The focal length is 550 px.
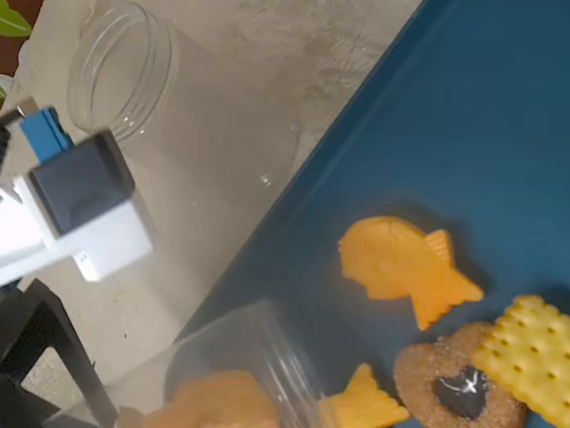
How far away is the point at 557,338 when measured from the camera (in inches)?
9.07

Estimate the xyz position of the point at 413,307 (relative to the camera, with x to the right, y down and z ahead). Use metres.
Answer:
(0.055, 0.042, 0.275)

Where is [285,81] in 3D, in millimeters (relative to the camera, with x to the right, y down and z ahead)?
(-5, -74, 358)

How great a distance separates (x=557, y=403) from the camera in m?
0.223

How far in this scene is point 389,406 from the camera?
10.23 inches

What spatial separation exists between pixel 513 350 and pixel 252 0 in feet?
0.868

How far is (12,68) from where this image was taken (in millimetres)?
634

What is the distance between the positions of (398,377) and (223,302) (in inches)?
4.37

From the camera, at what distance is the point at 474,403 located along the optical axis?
240 millimetres

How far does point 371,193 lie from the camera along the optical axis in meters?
0.302

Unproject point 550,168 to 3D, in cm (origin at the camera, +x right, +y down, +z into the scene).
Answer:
(10.0, -1.4, 26.4)

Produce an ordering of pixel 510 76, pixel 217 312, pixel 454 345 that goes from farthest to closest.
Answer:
pixel 217 312, pixel 510 76, pixel 454 345

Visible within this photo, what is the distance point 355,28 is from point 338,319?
0.151 meters

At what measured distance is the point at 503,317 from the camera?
238 mm

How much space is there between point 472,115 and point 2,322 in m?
0.224

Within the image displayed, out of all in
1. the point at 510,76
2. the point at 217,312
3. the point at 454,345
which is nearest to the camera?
the point at 454,345

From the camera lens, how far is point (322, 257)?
0.307 meters

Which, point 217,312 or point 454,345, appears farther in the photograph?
point 217,312

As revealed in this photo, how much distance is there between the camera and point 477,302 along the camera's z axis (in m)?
0.262

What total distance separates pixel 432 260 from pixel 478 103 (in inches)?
2.84

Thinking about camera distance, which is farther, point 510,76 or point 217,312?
point 217,312

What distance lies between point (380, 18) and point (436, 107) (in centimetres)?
6.5
